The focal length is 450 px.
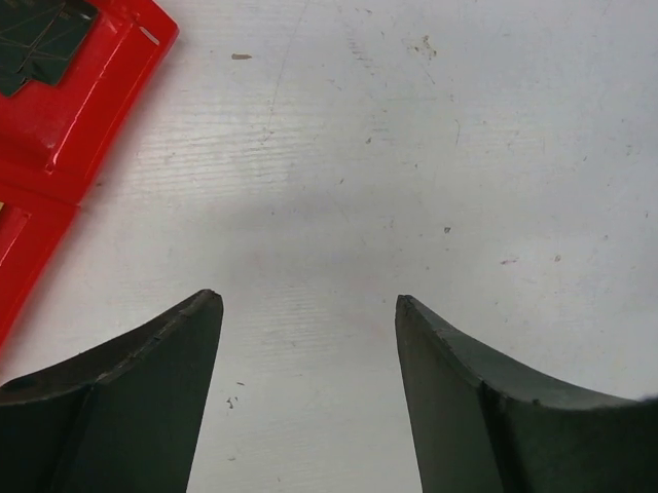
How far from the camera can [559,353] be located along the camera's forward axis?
355 mm

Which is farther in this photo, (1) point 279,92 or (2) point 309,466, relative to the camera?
(2) point 309,466

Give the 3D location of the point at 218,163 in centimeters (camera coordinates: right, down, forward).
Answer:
(-7.4, -5.5, 29.6)

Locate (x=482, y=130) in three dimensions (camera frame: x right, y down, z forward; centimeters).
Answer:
(11.0, -8.3, 32.2)

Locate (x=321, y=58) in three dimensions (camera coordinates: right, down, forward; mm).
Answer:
(-5, -126, 297)

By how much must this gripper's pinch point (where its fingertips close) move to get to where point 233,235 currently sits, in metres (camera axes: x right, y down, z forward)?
(-0.057, -0.026, 0.154)

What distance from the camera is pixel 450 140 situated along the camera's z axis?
1.046ft

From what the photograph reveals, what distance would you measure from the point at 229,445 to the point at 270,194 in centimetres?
18.5

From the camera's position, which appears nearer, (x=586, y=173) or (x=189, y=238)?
(x=189, y=238)

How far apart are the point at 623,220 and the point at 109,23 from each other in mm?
387

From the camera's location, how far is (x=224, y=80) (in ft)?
0.95

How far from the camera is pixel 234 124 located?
294mm

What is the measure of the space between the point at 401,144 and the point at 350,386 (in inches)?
7.11

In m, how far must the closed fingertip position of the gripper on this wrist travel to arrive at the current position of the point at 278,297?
0.17

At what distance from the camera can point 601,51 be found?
1.076ft

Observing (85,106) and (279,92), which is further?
(279,92)

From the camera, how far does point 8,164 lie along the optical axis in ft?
0.71

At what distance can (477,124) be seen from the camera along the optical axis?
12.62 inches

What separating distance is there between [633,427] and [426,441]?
73 mm

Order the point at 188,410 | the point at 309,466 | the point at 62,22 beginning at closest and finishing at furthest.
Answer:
1. the point at 188,410
2. the point at 62,22
3. the point at 309,466

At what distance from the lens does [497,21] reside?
31.2 centimetres

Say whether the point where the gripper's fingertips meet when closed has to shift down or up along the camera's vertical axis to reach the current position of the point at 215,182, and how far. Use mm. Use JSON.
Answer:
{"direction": "up", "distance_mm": 62}

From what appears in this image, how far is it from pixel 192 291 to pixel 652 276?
35.9 centimetres

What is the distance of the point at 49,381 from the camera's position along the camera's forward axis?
74mm

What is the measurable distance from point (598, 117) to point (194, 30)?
29.5 centimetres

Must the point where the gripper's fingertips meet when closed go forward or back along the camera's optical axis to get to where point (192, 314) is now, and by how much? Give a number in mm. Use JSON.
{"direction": "back", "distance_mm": 30}

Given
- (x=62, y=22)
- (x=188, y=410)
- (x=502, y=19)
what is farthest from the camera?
(x=502, y=19)
